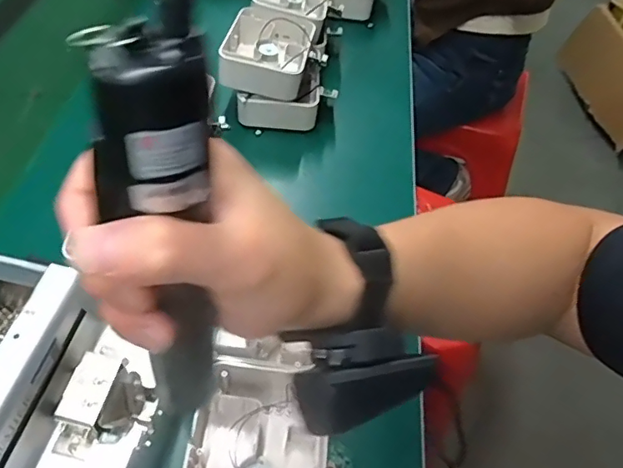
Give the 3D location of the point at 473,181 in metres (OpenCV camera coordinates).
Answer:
(0.368, -0.121, 1.227)

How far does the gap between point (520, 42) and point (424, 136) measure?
0.813 ft

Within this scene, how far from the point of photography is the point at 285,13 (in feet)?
2.166

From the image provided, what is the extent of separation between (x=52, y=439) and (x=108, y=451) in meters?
0.036

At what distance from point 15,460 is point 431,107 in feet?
3.004

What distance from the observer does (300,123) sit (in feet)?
2.092

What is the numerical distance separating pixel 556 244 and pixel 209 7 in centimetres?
69.4

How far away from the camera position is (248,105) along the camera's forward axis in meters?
0.613

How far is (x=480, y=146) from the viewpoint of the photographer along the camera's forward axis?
1.123m

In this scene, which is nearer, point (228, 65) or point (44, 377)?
point (44, 377)

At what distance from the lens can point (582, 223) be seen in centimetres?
35.6

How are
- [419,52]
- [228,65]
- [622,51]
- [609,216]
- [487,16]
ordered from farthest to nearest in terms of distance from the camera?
[622,51] → [419,52] → [487,16] → [228,65] → [609,216]

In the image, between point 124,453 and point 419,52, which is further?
point 419,52

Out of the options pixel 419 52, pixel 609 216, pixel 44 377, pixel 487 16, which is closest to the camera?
pixel 44 377

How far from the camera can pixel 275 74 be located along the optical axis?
58.9cm

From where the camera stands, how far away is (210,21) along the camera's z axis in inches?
32.79

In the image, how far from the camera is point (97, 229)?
0.167 m

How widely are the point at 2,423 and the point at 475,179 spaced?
3.652ft

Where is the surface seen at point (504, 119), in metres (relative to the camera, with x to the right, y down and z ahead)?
(0.395, -0.236, 1.105)

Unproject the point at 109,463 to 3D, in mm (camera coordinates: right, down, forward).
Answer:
(-126, 143, 318)

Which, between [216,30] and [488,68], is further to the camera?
[488,68]

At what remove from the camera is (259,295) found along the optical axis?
0.194 meters

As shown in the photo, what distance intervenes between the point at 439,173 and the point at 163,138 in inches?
43.21
